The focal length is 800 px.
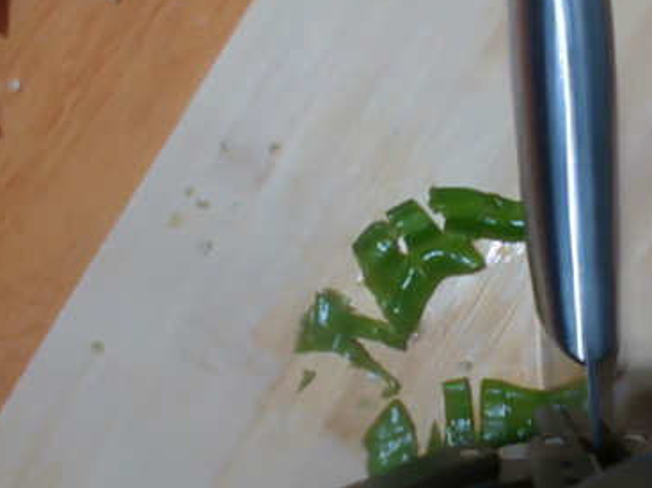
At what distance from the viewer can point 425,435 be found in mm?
249

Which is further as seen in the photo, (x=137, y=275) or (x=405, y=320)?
(x=137, y=275)

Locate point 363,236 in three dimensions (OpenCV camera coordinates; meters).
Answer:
(0.012, -0.002, 0.256)

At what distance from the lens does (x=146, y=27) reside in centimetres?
29.6

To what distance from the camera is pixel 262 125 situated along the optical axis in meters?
0.269

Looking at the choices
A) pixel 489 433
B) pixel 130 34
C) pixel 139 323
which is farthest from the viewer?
pixel 130 34

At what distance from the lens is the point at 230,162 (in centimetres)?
27.0

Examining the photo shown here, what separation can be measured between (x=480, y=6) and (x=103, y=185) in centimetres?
14.5

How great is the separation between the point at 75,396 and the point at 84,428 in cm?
1.1

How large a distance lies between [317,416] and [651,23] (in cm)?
16.3

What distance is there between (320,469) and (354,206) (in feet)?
0.276

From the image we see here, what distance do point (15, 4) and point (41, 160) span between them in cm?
5.8

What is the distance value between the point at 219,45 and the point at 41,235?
0.301 feet

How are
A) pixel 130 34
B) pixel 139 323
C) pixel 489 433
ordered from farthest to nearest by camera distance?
1. pixel 130 34
2. pixel 139 323
3. pixel 489 433

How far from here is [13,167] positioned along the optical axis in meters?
0.304

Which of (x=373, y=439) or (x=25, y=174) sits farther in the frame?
(x=25, y=174)

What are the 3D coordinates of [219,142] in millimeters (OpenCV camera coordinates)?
(-35, -33, 272)

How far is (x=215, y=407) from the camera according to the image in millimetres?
265

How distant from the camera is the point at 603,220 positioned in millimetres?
154

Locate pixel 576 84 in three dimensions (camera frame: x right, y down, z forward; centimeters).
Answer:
(4.8, -3.1, 14.9)

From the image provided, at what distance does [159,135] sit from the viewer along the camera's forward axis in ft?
0.961

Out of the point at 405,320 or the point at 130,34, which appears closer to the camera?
the point at 405,320

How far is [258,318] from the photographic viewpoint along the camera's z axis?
0.264 meters
